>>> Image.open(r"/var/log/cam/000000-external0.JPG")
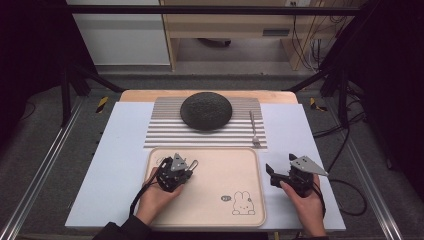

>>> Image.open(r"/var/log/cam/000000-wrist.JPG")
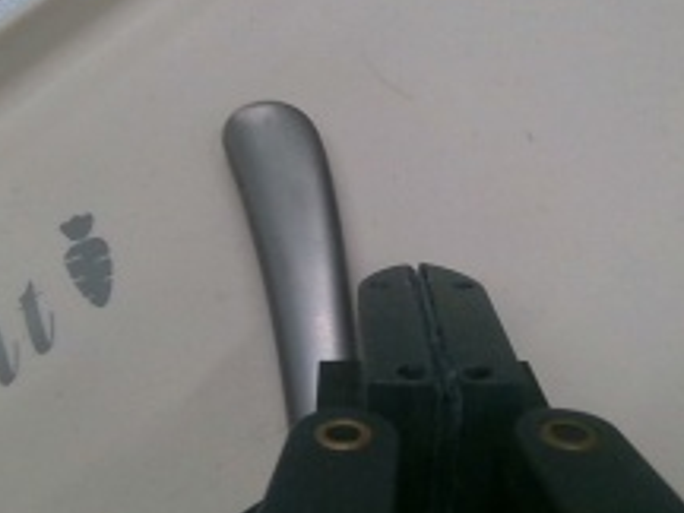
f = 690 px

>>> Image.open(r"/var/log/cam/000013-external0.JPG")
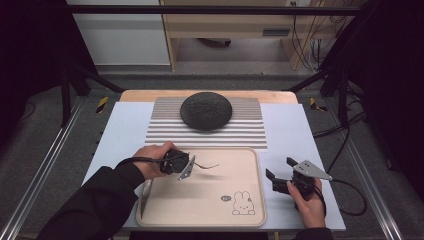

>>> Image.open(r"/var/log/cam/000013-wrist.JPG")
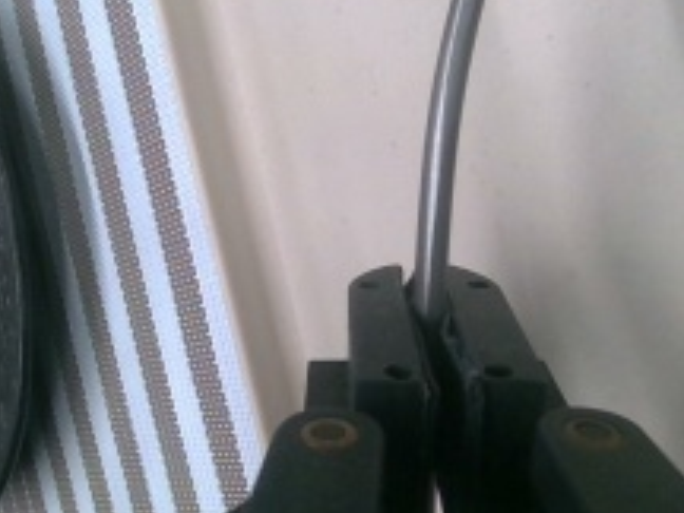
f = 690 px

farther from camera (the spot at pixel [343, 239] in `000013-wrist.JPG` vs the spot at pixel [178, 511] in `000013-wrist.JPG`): The spot at pixel [178, 511] in `000013-wrist.JPG`.
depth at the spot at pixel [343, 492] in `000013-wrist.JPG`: 0.060 m.
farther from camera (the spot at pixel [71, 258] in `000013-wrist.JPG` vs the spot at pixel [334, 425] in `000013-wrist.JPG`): The spot at pixel [71, 258] in `000013-wrist.JPG`.
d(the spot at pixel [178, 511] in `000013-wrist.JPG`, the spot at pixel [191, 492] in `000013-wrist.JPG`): 0.010 m.
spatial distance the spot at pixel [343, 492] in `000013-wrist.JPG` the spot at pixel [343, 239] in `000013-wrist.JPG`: 0.089 m.
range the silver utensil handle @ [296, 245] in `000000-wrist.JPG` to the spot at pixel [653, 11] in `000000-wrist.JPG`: 0.095 m.
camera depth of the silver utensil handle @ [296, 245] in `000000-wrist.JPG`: 0.121 m.
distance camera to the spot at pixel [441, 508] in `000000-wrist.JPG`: 0.077 m.
